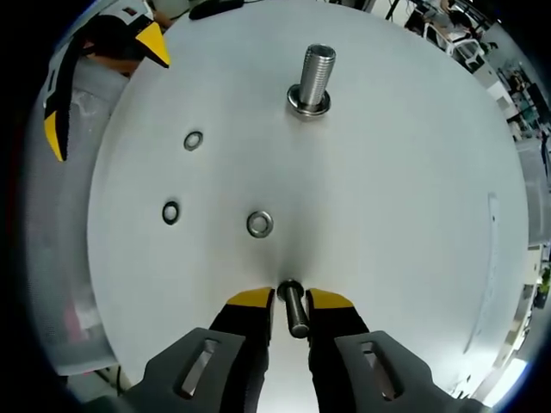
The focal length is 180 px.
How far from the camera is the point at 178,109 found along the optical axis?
14.0cm

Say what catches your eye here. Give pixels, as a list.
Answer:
- small bolt (294, 317)

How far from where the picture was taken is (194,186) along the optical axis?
132mm

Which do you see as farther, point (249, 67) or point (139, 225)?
point (249, 67)

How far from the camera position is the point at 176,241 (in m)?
0.126

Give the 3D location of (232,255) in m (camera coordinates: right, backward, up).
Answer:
(-0.036, -0.126, -0.033)

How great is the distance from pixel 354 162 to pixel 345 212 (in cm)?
4.2

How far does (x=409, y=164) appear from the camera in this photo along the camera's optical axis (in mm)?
139

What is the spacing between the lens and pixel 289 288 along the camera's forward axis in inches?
4.62

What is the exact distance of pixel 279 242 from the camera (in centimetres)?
12.8

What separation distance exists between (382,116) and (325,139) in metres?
0.074

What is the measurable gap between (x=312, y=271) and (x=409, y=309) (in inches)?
4.41

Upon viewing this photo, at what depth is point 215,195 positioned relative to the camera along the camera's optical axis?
131mm

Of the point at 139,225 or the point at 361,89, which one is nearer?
the point at 139,225

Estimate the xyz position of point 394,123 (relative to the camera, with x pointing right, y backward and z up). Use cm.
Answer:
(11.4, -14.4, 8.7)

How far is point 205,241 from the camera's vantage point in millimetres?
127

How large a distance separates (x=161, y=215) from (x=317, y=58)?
16.1 cm
